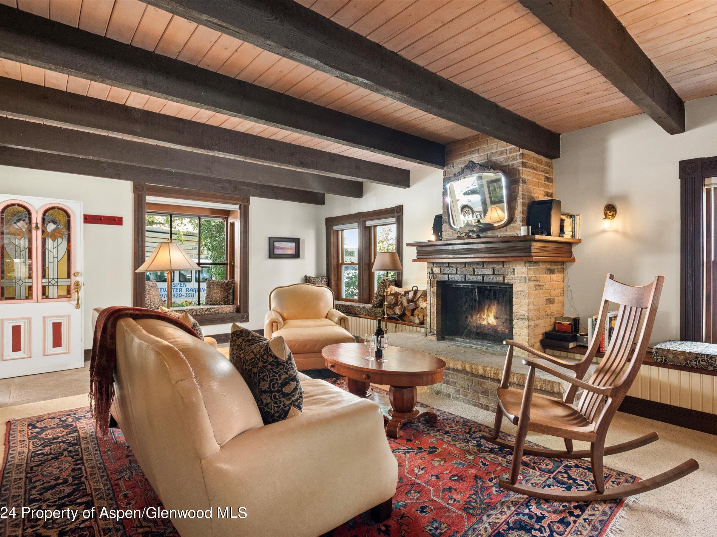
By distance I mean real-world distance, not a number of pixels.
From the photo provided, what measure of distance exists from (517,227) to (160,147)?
3.77 metres

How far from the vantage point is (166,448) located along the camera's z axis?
4.98 ft

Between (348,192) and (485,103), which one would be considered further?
(348,192)

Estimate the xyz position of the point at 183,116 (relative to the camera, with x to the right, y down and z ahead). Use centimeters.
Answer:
(-151, -132, 358)

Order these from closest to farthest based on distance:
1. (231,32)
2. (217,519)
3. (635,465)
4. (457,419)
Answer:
1. (217,519)
2. (231,32)
3. (635,465)
4. (457,419)

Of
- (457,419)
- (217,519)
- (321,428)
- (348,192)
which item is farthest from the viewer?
(348,192)

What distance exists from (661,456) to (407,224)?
3.86 metres

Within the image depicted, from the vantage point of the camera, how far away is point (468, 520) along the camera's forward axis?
5.97ft

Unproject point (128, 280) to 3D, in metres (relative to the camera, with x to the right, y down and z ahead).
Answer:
(-3.03, 0.16, 5.49)

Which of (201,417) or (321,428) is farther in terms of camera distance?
(321,428)

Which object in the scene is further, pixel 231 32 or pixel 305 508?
pixel 231 32

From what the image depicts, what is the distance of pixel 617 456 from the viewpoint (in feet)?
8.00

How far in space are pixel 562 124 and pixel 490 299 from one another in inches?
71.8

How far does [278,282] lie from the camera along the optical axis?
6888 millimetres

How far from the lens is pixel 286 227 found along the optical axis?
274 inches

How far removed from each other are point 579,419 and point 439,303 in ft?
8.15

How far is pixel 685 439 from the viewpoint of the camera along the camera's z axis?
2681mm

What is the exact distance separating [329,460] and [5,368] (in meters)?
4.50

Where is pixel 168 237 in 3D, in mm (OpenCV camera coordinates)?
(-2913, -481, 6369)

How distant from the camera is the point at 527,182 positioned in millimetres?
3822

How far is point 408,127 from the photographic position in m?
3.86

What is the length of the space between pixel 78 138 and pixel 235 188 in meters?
2.47

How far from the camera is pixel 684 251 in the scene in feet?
10.4
